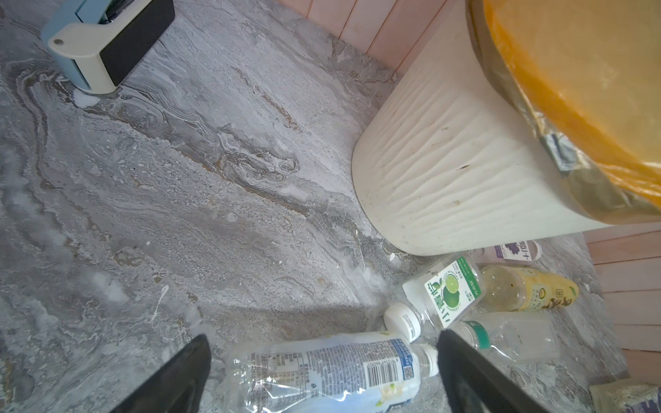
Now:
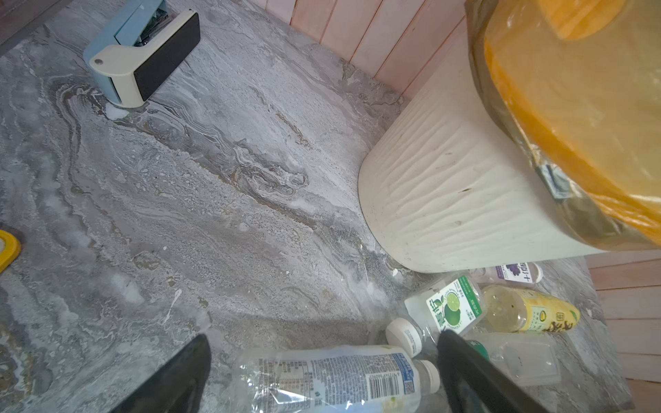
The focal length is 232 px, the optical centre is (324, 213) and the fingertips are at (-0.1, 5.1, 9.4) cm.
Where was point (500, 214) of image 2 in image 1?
[500, 191]
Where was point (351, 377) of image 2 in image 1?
[348, 366]
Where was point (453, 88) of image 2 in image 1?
[449, 56]
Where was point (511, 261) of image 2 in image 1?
[511, 239]
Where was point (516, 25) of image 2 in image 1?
out of view
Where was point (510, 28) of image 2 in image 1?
out of view
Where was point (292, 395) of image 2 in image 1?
[288, 388]
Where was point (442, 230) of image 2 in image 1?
[440, 211]
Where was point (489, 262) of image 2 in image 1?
[488, 241]
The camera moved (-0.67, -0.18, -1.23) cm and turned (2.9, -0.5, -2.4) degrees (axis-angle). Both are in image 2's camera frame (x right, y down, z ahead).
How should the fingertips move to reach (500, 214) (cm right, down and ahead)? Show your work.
In image 1: (500, 191)
Lens distortion: small
Without the rotation = (500, 191) rotated by (-2.9, 0.5, 2.4) degrees = (503, 210)
Shift in y = 210 - 214 = -4 px, too small to triangulate
Depth by eye ~ 19.7 cm
Right of the camera = (x - centre x) * depth / focal length = (500 - 324) * 19.7 / 232 = 14.9 cm
Down from the camera = (y - centre y) * depth / focal length = (214 - 213) * 19.7 / 232 = 0.1 cm
From the fingertips = (right, down, depth) - fingertips = (14.9, 0.1, 19.7) - (-0.1, 5.1, 9.4) = (15.0, -5.0, 10.3) cm
Between the fingers? no
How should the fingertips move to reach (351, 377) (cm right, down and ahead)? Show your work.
In image 1: (348, 366)
Lens distortion: small
Without the rotation = (348, 366) rotated by (-2.9, 0.5, 2.4) degrees = (344, 385)
Shift in y = 385 - 377 = 8 px, too small to triangulate
Depth by eye ~ 20.0 cm
Right of the camera ~ 2.4 cm
Down from the camera ~ 13.2 cm
From the fingertips = (right, down, depth) - fingertips = (2.4, 13.2, 20.0) - (-0.1, 5.1, 9.4) = (2.5, 8.1, 10.6) cm
Between the fingers? no
